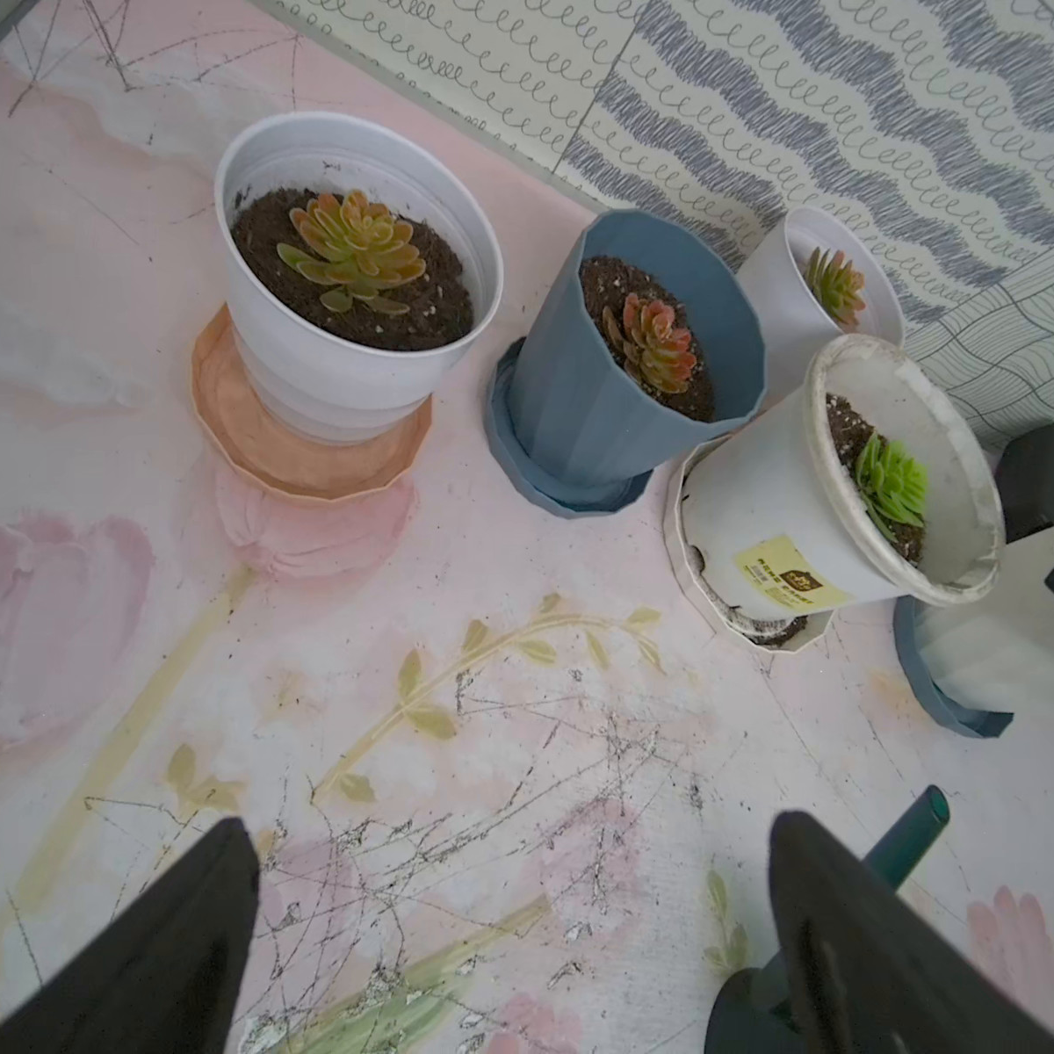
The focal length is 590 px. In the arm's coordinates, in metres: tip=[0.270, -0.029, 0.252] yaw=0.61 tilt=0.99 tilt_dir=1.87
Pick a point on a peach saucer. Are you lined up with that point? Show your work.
Peach saucer: pixel (311, 465)
Where the gripper would land if it went straight down: (313, 828)
Gap right in the picture ≈ -0.026 m
Gap up in the picture ≈ 0.176 m
Picture right, in the arm's axes = (cos(yaw), sin(yaw)) = (cos(0.61), sin(0.61)) = (0.820, 0.573)
Picture up, in the arm's axes = (-sin(yaw), cos(yaw)) = (-0.573, 0.820)
Move = gap right * picture right + gap up * picture up = -0.026 * (0.820, 0.573) + 0.176 * (-0.573, 0.820) = (-0.122, 0.129) m
Goal = tip + move = (0.270, -0.029) + (-0.122, 0.129) = (0.148, 0.100) m
Distance to move = sqrt((-0.122)^2 + 0.129^2) = 0.178 m
Lined up (within 0.02 m)? 0.178 >= 0.02, so no
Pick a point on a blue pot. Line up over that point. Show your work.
Blue pot: pixel (595, 402)
Where the gripper would land if it went straight down: (313, 828)
Gap right in the picture ≈ 0.107 m
Gap up in the picture ≈ 0.193 m
Picture right, in the arm's axes = (cos(yaw), sin(yaw)) = (cos(0.61), sin(0.61)) = (0.820, 0.573)
Picture up, in the arm's axes = (-sin(yaw), cos(yaw)) = (-0.573, 0.820)
Move = gap right * picture right + gap up * picture up = 0.107 * (0.820, 0.573) + 0.193 * (-0.573, 0.820) = (-0.023, 0.220) m
Goal = tip + move = (0.270, -0.029) + (-0.023, 0.220) = (0.247, 0.191) m
Distance to move = sqrt((-0.023)^2 + 0.220^2) = 0.221 m
Lined up to begin with (within 0.02 m)? 0.221 >= 0.02, so no
